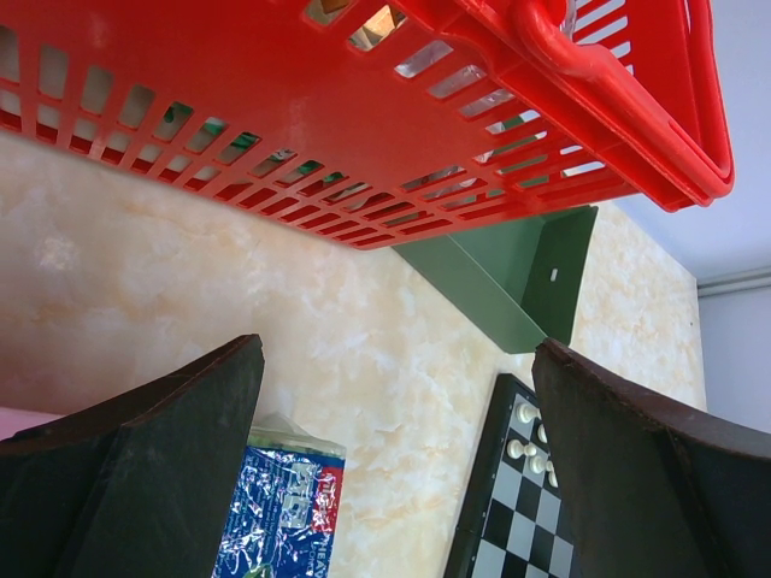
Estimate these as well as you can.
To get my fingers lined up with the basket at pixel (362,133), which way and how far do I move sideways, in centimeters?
left by 1.4 cm
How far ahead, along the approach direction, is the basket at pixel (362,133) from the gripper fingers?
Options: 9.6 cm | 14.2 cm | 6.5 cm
9.6 cm
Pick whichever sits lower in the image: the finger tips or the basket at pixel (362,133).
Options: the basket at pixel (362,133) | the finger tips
the finger tips
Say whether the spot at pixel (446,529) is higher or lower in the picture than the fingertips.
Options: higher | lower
lower
